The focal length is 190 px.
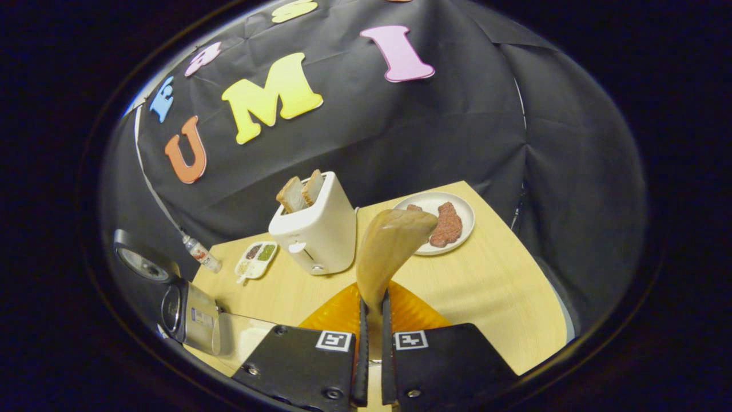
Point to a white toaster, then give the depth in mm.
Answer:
(317, 229), 312 mm

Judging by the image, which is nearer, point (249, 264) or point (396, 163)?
point (249, 264)

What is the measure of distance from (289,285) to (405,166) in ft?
1.804

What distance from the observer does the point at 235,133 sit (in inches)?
19.99

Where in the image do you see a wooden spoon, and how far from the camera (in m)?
(391, 237), 0.083 m

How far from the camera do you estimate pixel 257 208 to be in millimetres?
673

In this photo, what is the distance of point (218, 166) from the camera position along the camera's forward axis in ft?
1.826

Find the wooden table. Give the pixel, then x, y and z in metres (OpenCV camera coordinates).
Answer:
[491, 297], at (0.204, 0.165, 0.218)

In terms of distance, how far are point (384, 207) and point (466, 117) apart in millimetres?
470

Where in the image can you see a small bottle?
[200, 252]

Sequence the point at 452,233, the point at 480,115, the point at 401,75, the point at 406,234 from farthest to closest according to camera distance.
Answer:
the point at 480,115
the point at 401,75
the point at 452,233
the point at 406,234

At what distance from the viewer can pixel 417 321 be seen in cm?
8.0

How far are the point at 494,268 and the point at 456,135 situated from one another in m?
0.515

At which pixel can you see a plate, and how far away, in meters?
(463, 209), 0.391 meters

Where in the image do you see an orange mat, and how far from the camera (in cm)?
(337,315), 8.9 cm

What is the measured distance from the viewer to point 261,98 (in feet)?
1.501

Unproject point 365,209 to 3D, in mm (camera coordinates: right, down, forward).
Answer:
(-5, 0, 555)

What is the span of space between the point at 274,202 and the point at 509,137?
98.8cm

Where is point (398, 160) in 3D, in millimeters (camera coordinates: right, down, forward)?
(108, -190, 610)

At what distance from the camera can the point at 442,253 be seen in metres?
0.338

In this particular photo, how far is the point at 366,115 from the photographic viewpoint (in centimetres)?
52.0

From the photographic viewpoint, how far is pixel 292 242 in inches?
12.49

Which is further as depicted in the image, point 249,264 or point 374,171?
point 374,171
